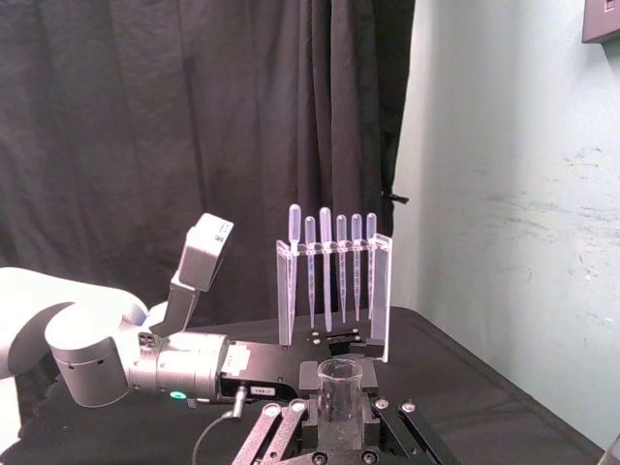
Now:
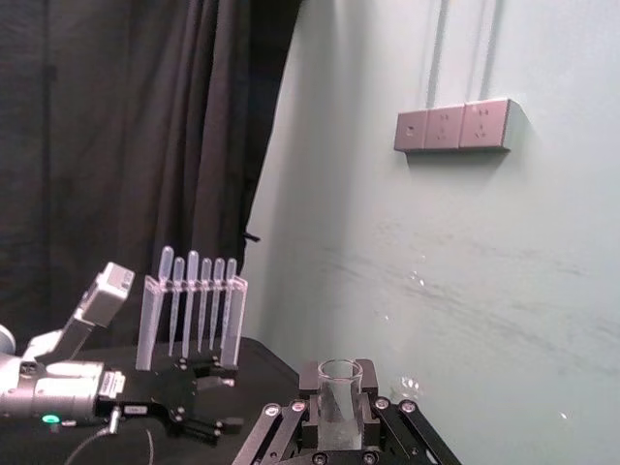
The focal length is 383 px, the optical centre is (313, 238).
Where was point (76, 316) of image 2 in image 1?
[173, 280]
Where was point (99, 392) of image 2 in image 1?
[221, 369]
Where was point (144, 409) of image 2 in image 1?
[272, 390]
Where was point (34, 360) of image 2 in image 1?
[149, 331]
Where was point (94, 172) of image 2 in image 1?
[237, 153]
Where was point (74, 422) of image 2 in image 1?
[207, 399]
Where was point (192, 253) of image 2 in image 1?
[323, 210]
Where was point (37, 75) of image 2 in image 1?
[179, 69]
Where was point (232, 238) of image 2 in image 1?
[376, 197]
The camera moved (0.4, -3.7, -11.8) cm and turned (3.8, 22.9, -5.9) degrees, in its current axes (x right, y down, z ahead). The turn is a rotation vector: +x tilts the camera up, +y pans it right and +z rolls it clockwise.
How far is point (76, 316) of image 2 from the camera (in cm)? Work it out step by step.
Match in image 1: (173, 280)
Lens distortion: small
Corrected for the turn = (173, 280) rotated by (-3.8, -22.9, 5.9) degrees = (-53, 294)
Parallax in x = -53 - 76 = -129 px
Pixels from centre = -53 - 313 = -366 px
Depth = (focal length · move right - pixels from centre · move ahead) / parallax = (383 · 0.4 - (-366) · (-11.8)) / (-129) = (153.2 - 4318.8) / (-129) = -4165.6 / (-129) = 32.3 cm
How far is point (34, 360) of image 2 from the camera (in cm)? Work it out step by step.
Match in image 1: (149, 331)
Lens distortion: small
Corrected for the turn = (149, 331) rotated by (-3.8, -22.9, 5.9) degrees = (-107, 362)
Parallax in x = -107 - 34 = -141 px
Pixels from centre = -107 - 313 = -420 px
Depth = (focal length · move right - pixels from centre · move ahead) / parallax = (383 · 0.4 - (-420) · (-11.8)) / (-141) = (153.2 - 4956) / (-141) = -4802.8 / (-141) = 34.1 cm
